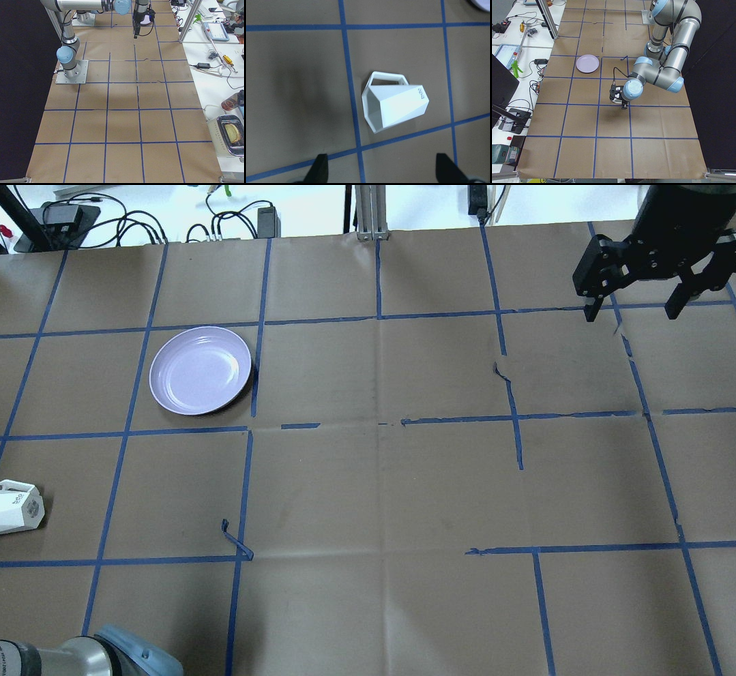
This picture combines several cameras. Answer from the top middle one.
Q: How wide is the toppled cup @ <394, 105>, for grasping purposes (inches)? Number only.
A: 4.5
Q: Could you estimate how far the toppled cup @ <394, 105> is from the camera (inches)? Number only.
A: 11.7
